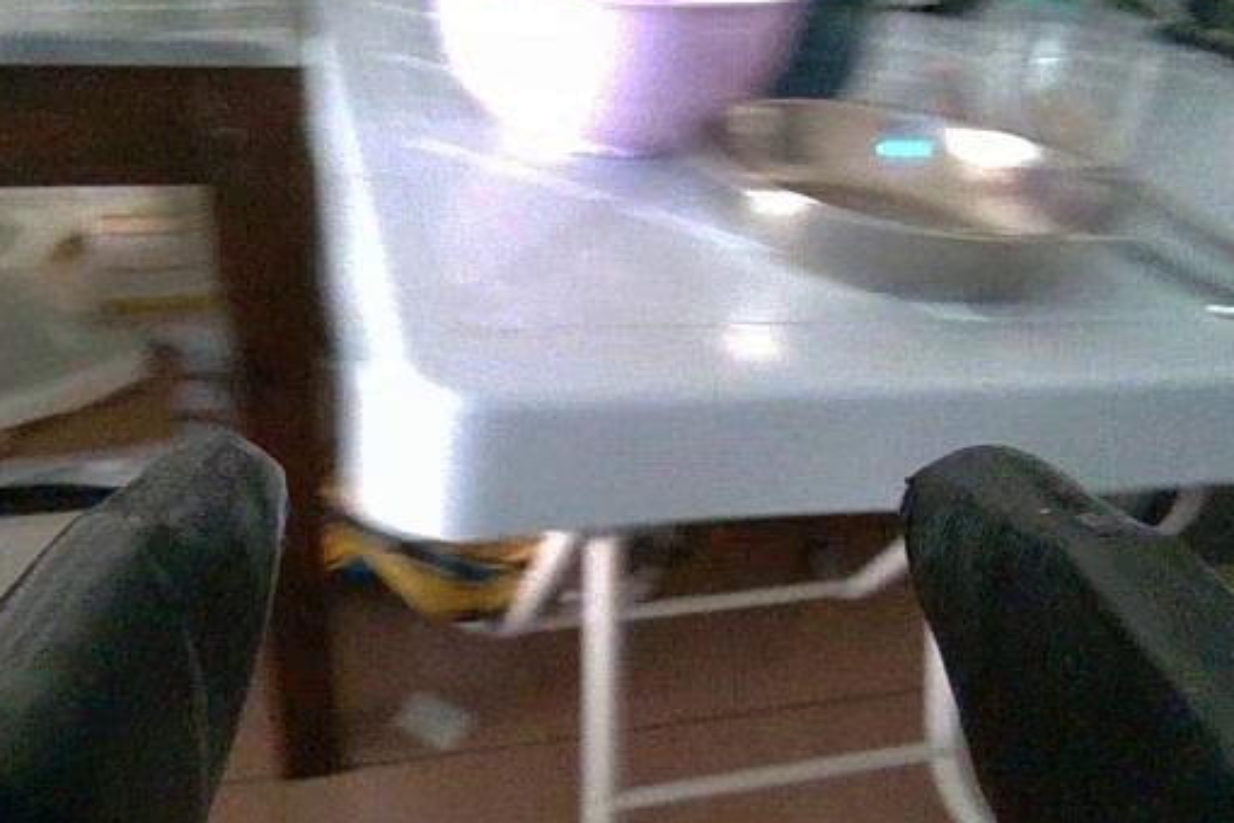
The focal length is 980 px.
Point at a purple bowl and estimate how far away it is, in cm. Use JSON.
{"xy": [618, 42], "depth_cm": 34.1}
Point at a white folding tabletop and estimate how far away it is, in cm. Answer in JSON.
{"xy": [543, 376], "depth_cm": 22.9}
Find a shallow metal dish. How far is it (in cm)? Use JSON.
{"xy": [927, 185], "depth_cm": 36.4}
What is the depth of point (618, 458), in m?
0.232
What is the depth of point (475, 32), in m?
0.376
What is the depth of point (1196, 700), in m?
0.061
